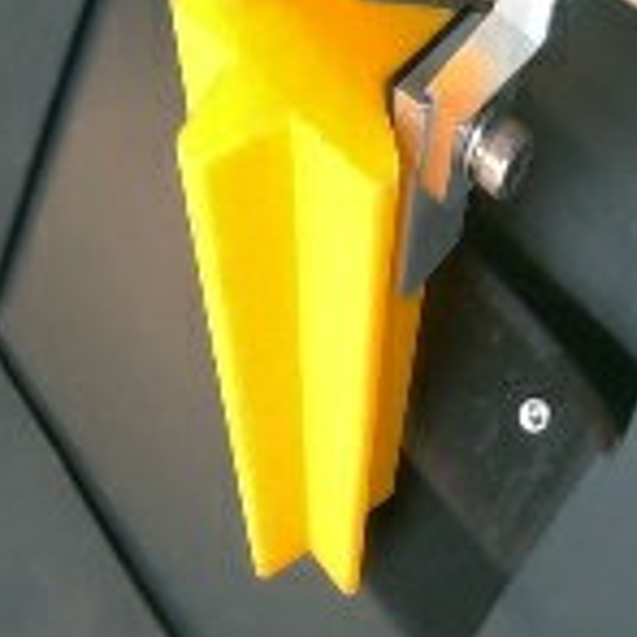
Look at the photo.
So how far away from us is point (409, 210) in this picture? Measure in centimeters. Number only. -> 12.5
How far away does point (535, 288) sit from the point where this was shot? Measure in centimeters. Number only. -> 23.7
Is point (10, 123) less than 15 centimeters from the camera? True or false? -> false
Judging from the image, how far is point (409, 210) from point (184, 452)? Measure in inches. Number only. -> 9.6
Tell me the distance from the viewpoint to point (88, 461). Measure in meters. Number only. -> 0.381
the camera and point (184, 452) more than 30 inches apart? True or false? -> false
